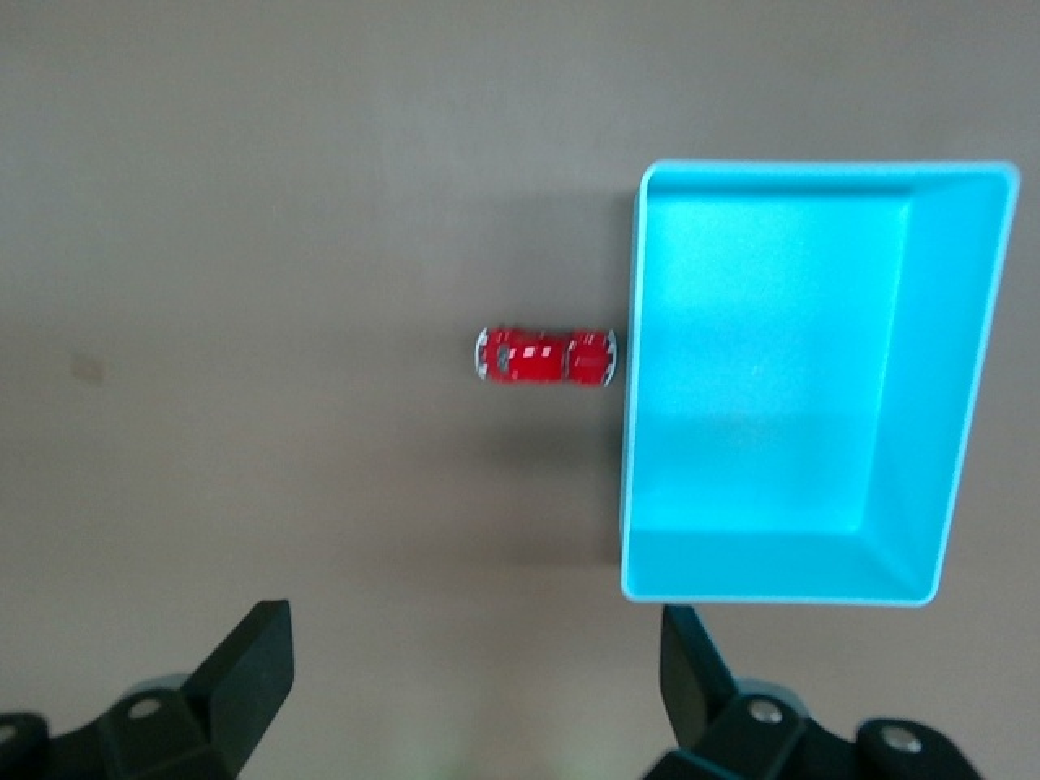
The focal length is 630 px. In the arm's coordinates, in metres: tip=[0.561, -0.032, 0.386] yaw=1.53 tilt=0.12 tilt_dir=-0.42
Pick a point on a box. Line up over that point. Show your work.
Box: at (764, 372)
Spot straight below the gripper: (525, 367)
Gap right in the image ≈ 0.203 m
Gap up in the image ≈ -0.011 m
Image right, in the arm's axes = (cos(yaw), sin(yaw)) = (cos(1.53), sin(1.53)) = (0.041, 0.999)
Image up, in the arm's axes = (-sin(yaw), cos(yaw)) = (-0.999, 0.041)
Move = gap right · image right + gap up · image up = 0.203 · (0.041, 0.999) + (-0.011) · (-0.999, 0.041) = (0.019, 0.202) m
Target = tip + move = (0.561, -0.032) + (0.019, 0.202) = (0.580, 0.170) m
Distance to move = √(0.019² + 0.202²) = 0.203 m
Already lined up (within 0.02 m)? 0.203 ≥ 0.02, so no
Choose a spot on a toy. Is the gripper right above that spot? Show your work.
Toy: at (545, 356)
Spot straight below the gripper: (525, 367)
Gap right in the image ≈ 0.016 m
Gap up in the image ≈ 0.009 m
Image right, in the arm's axes = (cos(yaw), sin(yaw)) = (cos(1.53), sin(1.53)) = (0.041, 0.999)
Image up, in the arm's axes = (-sin(yaw), cos(yaw)) = (-0.999, 0.041)
Move = gap right · image right + gap up · image up = 0.016 · (0.041, 0.999) + 0.009 · (-0.999, 0.041) = (-0.008, 0.016) m
Target = tip + move = (0.561, -0.032) + (-0.008, 0.016) = (0.553, -0.016) m
Distance to move = √((-0.008)² + 0.016²) = 0.018 m
Lined up (within 0.02 m)? 0.018 < 0.02, so yes
